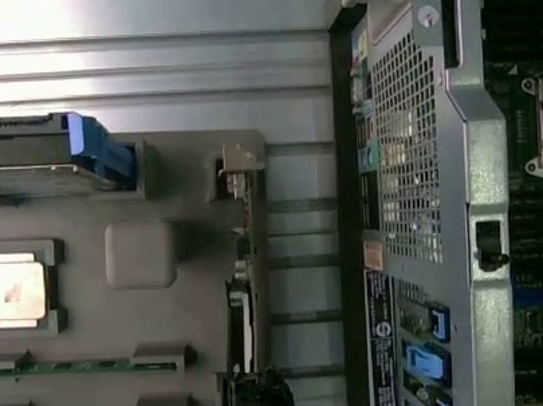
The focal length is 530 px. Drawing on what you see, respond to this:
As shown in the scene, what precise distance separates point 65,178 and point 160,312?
0.472 ft

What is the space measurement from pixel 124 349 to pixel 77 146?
0.655 feet

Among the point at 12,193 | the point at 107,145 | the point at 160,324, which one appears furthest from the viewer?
the point at 160,324

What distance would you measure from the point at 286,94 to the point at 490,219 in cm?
19.9

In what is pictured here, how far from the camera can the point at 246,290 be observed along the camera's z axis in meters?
0.296

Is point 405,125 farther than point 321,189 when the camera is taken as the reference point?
No

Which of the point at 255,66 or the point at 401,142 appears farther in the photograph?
the point at 255,66

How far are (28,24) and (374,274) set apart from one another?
295mm

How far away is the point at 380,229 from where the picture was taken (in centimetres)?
32.6

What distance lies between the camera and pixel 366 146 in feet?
1.136

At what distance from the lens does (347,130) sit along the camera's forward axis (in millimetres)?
363

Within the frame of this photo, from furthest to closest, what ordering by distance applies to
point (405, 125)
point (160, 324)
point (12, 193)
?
point (160, 324) → point (12, 193) → point (405, 125)

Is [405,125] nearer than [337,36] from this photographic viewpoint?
Yes

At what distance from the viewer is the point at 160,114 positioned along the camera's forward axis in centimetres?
37.0

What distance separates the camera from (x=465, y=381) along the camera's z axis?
218 mm

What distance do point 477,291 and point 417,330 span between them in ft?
0.225

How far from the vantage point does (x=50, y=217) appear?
35.3 cm

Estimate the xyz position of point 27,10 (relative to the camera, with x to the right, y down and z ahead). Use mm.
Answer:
(-170, -134, 363)

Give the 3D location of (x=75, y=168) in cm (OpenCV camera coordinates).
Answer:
(-8.2, -1.5, 21.8)

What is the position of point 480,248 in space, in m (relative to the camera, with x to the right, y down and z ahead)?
(0.082, 0.018, 0.213)

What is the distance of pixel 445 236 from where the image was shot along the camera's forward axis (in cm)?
23.3

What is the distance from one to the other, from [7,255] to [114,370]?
0.343 feet

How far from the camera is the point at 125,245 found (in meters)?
0.221
